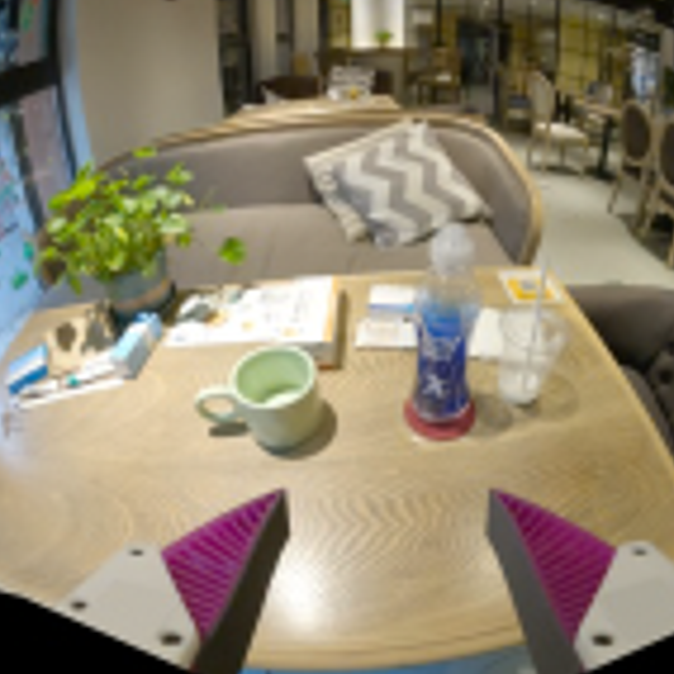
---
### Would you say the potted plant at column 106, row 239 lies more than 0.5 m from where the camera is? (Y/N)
Y.

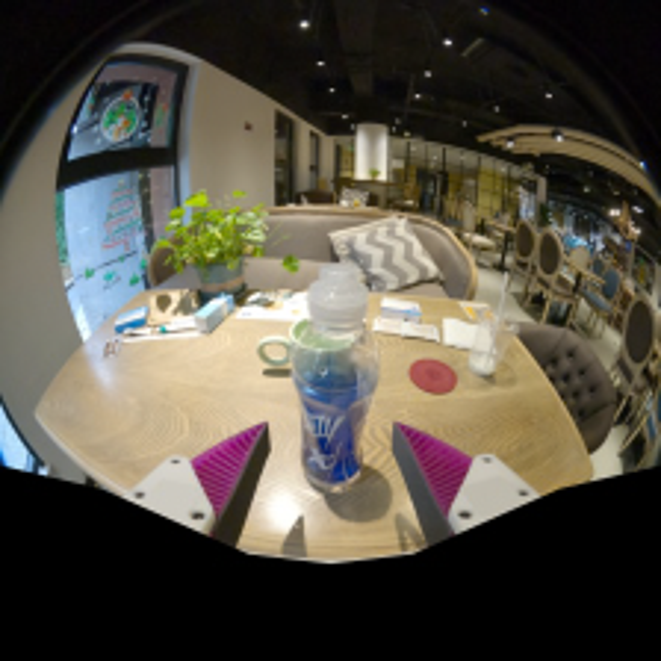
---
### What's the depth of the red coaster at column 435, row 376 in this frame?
Close to 0.43 m.

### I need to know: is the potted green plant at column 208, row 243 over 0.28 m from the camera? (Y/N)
Y.

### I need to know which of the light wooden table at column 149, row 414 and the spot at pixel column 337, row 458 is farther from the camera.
That's the light wooden table at column 149, row 414.

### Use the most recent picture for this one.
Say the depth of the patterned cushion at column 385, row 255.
That's 1.28 m.

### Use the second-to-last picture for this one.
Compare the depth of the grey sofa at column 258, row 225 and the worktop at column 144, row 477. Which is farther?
It would be the grey sofa.

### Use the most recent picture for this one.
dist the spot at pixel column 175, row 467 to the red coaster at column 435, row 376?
roughly 0.43 m

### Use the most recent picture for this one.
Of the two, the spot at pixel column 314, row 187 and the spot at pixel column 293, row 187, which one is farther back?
The spot at pixel column 314, row 187 is the more distant one.

